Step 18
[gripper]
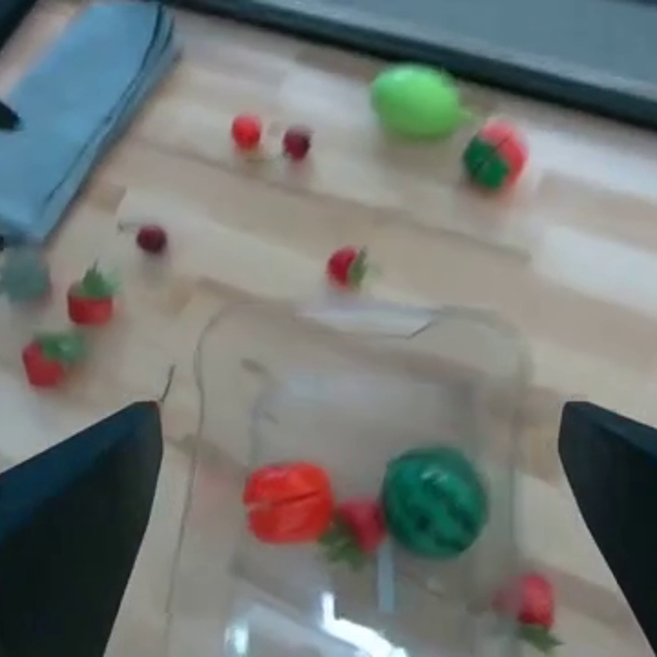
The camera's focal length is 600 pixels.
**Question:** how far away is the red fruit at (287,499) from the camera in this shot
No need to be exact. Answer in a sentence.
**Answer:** The red fruit at (287,499) lies at roughly 0.34 metres from the camera.

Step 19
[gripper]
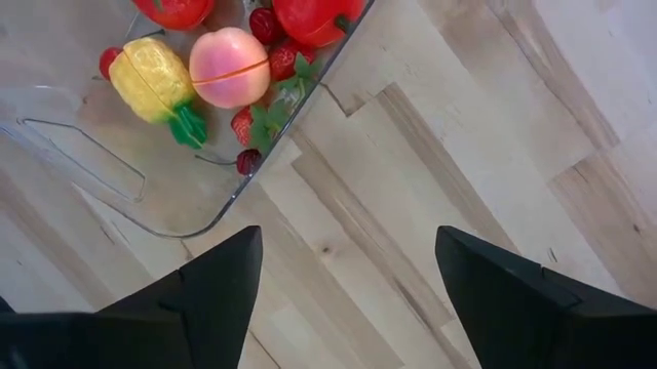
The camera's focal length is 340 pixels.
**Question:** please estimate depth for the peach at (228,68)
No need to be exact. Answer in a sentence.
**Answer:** The camera is separated from the peach at (228,68) by 0.21 metres.

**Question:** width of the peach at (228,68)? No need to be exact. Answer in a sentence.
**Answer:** From the image, the width of the peach at (228,68) is estimated at 0.05 metres.

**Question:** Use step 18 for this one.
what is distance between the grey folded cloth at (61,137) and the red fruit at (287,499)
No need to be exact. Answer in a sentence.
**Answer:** The segment joining the grey folded cloth at (61,137) and the red fruit at (287,499) has a length of 0.36 metres.

